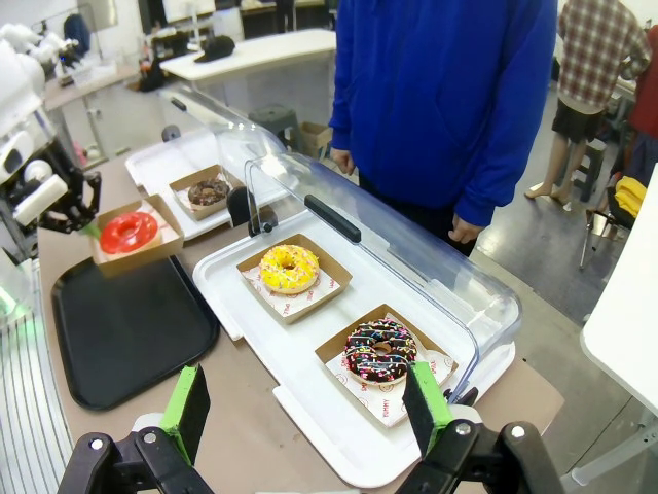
If the image is rotated 180 degrees, which side of the red donut near (129, 232) does the yellow donut near (289, 267) end up on: left or right?
Options: right | left
left
Suppose someone at the camera is told the red donut near (129, 232) is rightward of the yellow donut near (289, 267). Were they told the truth?
Options: yes | no
no
